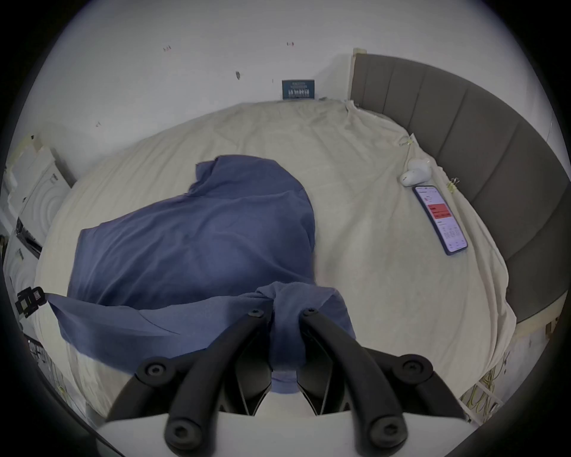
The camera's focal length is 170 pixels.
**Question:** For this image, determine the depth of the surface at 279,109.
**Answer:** Estimated at 586mm.

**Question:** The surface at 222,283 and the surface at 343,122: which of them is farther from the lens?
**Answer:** The surface at 343,122 is further away.

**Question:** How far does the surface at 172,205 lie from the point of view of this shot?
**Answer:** 275mm, roughly.

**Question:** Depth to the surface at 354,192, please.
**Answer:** 284mm or so.

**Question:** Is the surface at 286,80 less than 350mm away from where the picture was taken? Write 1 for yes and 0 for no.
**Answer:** 0

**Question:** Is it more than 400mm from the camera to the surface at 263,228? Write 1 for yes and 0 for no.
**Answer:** 0

